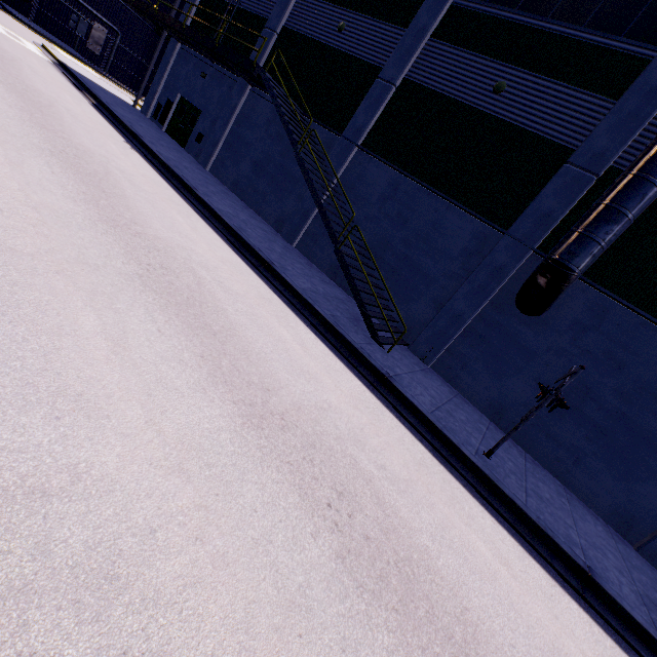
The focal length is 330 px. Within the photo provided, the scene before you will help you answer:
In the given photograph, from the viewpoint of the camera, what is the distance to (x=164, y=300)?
207 inches

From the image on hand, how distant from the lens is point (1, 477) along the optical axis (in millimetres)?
2213

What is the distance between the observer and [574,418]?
31.4 feet

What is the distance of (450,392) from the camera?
10.5m

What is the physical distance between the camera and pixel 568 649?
4273 millimetres

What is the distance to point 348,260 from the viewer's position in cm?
1364

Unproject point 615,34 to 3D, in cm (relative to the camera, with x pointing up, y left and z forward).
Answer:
(865, -843, 966)

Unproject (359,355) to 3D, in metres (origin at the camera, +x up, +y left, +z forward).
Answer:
(-0.69, -0.79, 8.28)

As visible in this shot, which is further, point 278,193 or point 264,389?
point 278,193

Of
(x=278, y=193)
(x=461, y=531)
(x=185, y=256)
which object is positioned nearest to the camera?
(x=461, y=531)

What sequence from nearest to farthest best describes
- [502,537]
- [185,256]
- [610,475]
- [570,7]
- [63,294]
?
[63,294], [502,537], [185,256], [610,475], [570,7]

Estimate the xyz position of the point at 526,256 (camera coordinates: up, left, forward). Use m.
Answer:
(2.26, -6.16, 10.24)

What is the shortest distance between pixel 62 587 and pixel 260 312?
5.57m

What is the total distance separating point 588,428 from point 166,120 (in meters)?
26.5

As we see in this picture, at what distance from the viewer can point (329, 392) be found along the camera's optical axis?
608 cm

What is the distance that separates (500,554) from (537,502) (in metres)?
2.80

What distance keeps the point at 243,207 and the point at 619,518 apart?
57.4ft

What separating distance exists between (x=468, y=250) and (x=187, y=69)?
20647 millimetres

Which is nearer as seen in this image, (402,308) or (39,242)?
(39,242)

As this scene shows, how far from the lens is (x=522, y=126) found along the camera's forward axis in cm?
1066

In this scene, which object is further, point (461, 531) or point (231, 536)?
point (461, 531)

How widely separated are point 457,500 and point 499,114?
12.0 m

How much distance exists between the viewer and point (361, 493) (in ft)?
14.2
